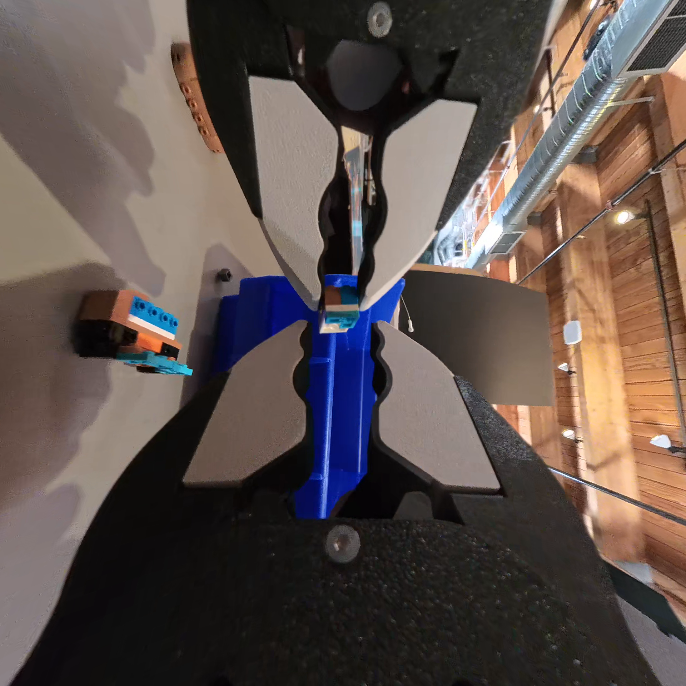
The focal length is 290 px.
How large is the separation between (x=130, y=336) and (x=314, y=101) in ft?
0.416

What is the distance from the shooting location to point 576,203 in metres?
3.422

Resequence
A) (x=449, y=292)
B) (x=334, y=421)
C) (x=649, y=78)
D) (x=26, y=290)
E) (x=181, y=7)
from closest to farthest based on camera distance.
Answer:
(x=26, y=290) < (x=181, y=7) < (x=334, y=421) < (x=449, y=292) < (x=649, y=78)

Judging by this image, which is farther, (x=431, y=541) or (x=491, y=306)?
(x=491, y=306)

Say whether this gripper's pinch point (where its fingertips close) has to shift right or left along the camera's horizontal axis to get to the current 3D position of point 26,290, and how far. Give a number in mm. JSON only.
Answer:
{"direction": "left", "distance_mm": 123}

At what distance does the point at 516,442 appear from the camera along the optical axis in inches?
2.89

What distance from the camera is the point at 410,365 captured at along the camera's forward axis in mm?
99

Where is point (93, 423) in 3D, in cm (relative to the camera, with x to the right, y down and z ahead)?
(-12.0, 3.9, 13.8)

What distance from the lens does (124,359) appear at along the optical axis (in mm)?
129

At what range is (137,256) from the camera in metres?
0.162

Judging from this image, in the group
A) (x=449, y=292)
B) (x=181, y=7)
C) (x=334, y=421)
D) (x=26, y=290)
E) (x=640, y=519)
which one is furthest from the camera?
(x=640, y=519)

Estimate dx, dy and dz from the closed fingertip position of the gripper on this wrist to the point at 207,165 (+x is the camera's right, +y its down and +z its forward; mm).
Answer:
(-105, -129, 79)

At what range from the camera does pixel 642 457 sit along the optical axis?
276.6cm

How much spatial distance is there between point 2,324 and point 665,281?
3968 mm

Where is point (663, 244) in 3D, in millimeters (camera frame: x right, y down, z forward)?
(2916, -896, 2620)

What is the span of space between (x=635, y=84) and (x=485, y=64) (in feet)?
13.054

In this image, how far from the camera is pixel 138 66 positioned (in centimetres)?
16.1

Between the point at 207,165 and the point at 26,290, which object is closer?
the point at 26,290

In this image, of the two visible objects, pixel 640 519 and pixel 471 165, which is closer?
pixel 471 165

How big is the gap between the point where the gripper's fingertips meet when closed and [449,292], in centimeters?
56.0

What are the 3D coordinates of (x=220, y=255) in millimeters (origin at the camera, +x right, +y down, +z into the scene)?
(-103, -74, 243)

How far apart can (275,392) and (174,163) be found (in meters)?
0.190

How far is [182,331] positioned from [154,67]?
158 mm

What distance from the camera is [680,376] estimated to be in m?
2.438

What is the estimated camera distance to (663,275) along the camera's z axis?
2615 millimetres

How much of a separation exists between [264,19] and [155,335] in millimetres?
137

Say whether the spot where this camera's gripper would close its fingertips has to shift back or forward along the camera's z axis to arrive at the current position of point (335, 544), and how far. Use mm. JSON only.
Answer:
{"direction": "back", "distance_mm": 93}
